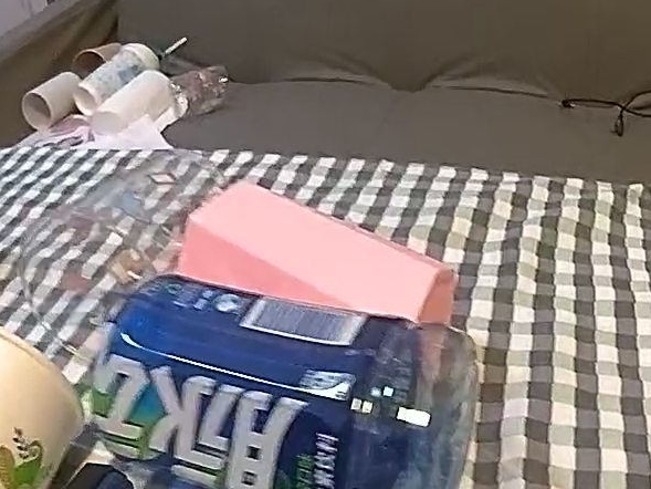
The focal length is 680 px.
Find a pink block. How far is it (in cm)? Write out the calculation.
Pixel: (248, 239)
Endpoints: (188, 222), (454, 285)
Size in the image = √((454 - 188)² + (285 - 222)²) = 273 px
Physical size ≈ 10.3 cm
Distance from the camera = focal length × physical size / size in the image = 680 × 10.3 / 273 = 25.7 cm
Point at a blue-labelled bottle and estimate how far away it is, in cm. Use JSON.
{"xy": [334, 419], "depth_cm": 16.9}
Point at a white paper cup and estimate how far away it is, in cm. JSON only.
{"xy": [45, 104], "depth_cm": 97.6}
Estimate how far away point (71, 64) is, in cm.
106.9
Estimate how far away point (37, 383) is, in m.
0.19
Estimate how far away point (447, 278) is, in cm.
24.6
